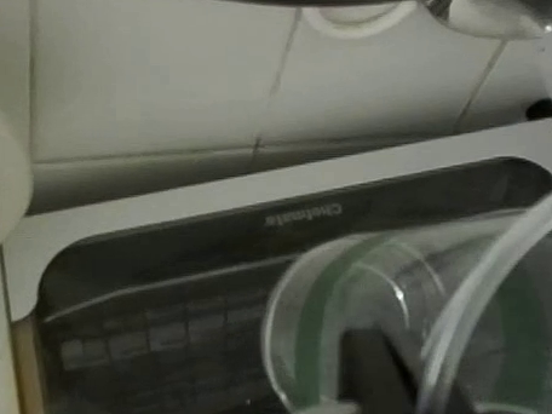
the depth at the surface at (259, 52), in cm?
40.0 centimeters
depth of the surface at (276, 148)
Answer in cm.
45.7 centimeters
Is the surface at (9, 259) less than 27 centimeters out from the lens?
no
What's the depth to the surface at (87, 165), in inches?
16.9 inches
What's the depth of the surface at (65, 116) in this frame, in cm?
39.7 centimeters
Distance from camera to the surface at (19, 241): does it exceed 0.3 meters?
yes
